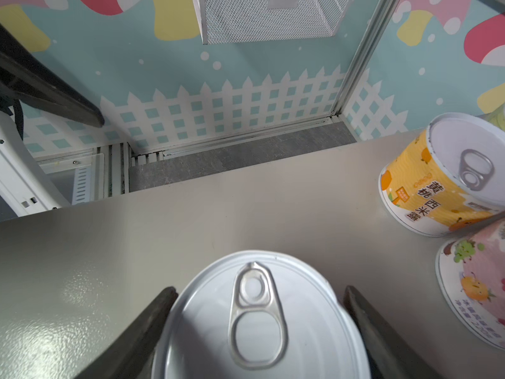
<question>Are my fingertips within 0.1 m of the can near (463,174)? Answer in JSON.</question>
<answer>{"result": false}</answer>
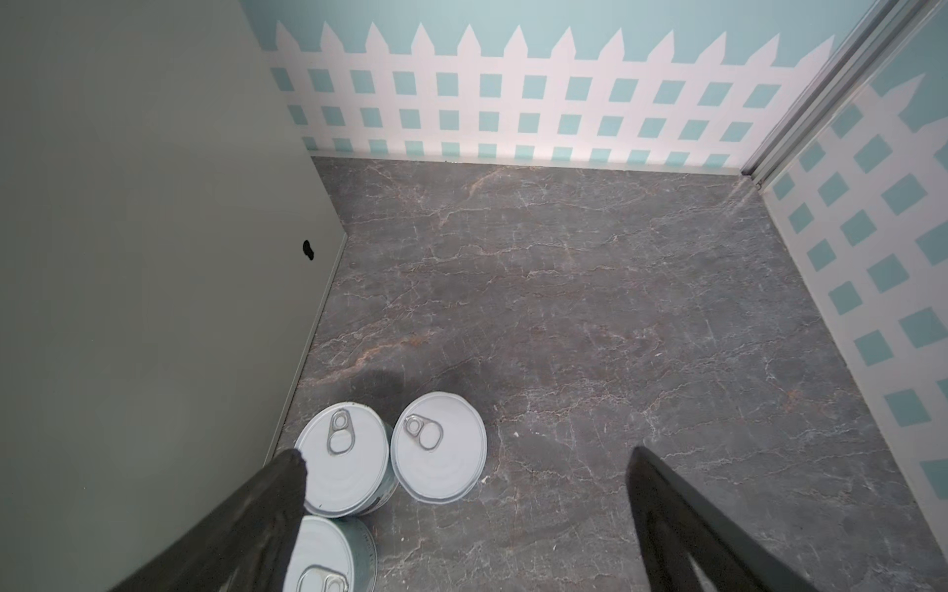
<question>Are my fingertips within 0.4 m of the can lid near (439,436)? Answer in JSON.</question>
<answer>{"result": true}</answer>
